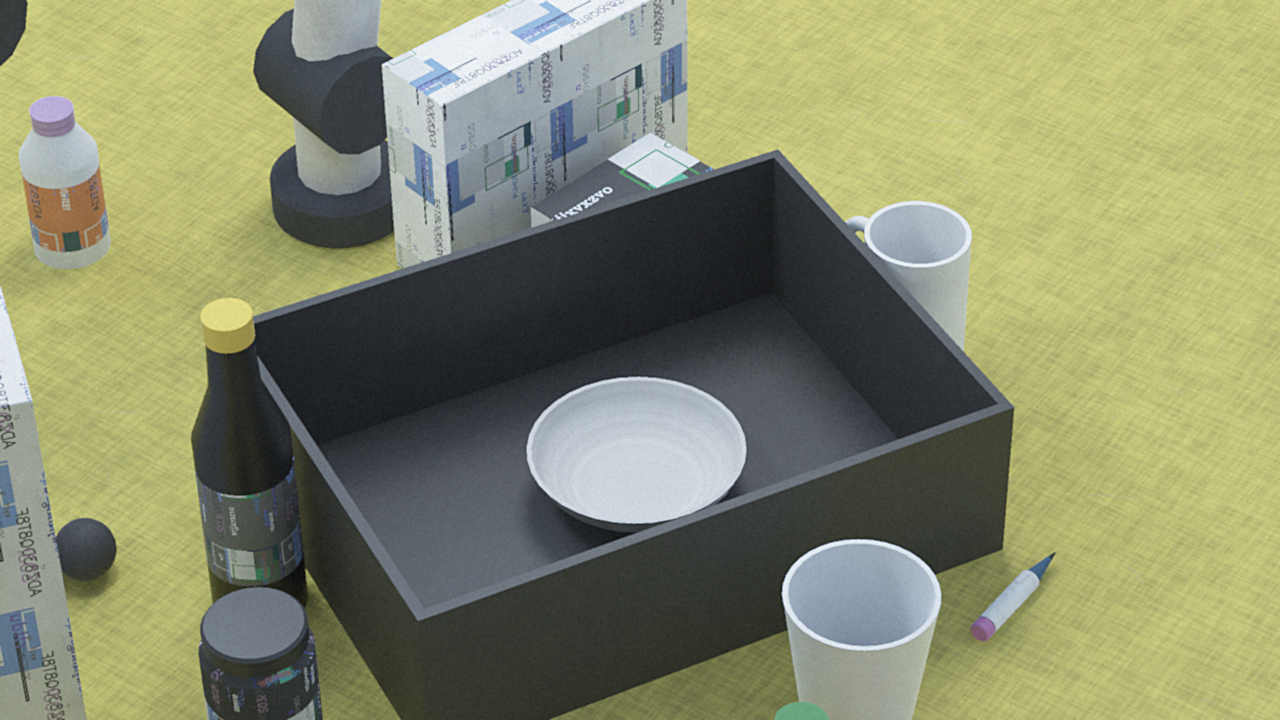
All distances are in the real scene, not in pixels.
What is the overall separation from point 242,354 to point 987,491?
1.558 ft

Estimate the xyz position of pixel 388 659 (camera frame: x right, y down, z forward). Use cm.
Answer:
(-15.0, 17.9, 198.3)

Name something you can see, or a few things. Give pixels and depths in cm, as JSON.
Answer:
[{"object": "bottle", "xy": [63, 188], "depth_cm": 229.4}, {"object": "bowl", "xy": [636, 452], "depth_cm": 217.3}]

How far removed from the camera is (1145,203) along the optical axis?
7.816 feet

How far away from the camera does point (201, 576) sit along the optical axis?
2098 millimetres

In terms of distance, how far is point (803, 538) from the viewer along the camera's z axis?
79.17 inches

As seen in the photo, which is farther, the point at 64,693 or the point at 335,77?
the point at 335,77

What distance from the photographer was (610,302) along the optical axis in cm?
223.7

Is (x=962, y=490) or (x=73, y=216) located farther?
(x=73, y=216)

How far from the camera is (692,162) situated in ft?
7.519

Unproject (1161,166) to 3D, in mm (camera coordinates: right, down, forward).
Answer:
(380, -141, 2416)

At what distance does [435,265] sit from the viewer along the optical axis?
84.42 inches

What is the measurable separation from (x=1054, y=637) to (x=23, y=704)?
0.627m

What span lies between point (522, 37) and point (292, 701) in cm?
55.7

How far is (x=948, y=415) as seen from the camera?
2104mm

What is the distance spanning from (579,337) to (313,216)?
0.741 feet

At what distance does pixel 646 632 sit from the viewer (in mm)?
1994

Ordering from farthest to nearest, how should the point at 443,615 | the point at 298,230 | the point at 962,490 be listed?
the point at 298,230 > the point at 962,490 > the point at 443,615
